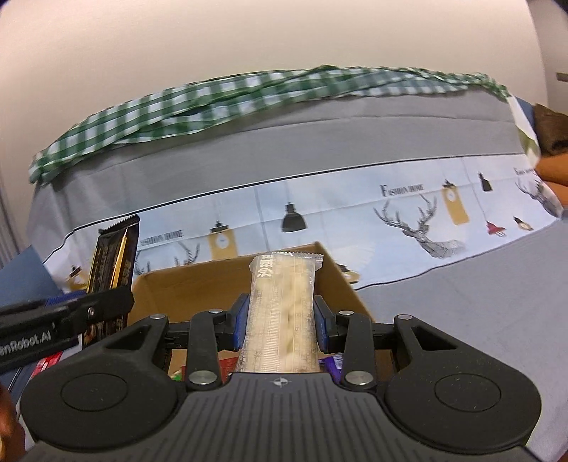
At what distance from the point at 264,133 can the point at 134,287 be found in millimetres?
430

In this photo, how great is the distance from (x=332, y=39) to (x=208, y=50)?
14.72 inches

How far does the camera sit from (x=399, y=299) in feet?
1.40

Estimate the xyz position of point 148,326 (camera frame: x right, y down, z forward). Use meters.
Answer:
(-0.048, 0.031, 0.082)

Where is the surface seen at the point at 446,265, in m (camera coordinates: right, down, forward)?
(0.350, 0.056, 0.483)

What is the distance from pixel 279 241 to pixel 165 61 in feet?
2.02

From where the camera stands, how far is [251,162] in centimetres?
58.3

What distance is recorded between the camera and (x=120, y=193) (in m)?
0.55

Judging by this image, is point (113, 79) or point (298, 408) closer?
point (298, 408)

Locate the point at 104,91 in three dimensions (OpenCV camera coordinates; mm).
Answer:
(-538, -445, 577)

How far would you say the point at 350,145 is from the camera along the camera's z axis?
60.5 cm

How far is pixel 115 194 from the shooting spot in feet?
1.78

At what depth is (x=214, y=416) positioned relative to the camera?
0.143 ft

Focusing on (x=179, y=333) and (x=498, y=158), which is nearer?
(x=179, y=333)

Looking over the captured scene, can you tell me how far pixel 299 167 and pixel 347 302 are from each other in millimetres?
394

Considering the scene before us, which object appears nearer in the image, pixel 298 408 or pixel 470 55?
pixel 298 408

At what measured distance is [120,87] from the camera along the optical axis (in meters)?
0.59

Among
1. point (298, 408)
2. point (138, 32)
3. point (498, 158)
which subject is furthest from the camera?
point (498, 158)

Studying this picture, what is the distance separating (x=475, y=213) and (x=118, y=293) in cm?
79.9

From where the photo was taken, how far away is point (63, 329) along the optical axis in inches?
3.45

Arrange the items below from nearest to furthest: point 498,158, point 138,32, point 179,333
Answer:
point 179,333, point 138,32, point 498,158

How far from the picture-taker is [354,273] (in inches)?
20.33

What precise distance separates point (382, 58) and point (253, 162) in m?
0.58
